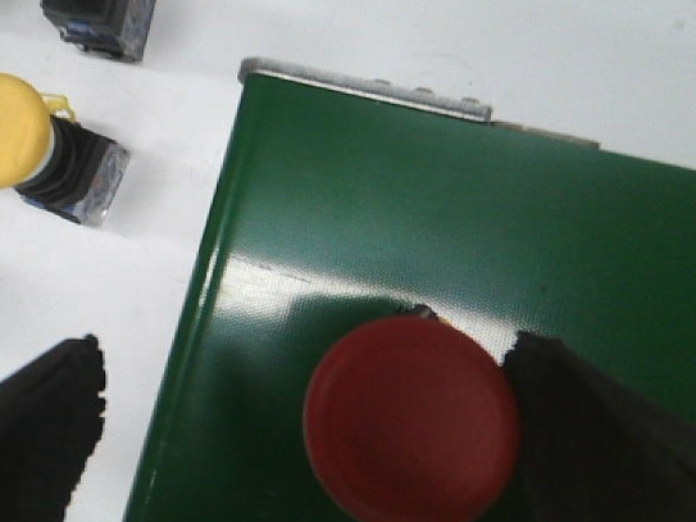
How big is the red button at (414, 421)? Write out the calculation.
Real span ≈ 4.0 cm
Endpoints: (335, 501), (485, 351)
Span in pixels = √((485 − 335)² + (501 − 351)²) = 212 px
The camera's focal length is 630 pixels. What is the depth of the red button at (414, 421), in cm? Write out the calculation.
Distance = focal length × real span ÷ span in pixels = 630 × 4.0 ÷ 212 = 11.9 cm
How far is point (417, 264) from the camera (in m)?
0.19
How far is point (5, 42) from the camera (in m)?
0.29
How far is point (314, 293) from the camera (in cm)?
19.2
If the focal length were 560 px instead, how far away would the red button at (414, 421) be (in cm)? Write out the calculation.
Distance = focal length × real span ÷ span in pixels = 560 × 4.0 ÷ 212 = 10.6 cm
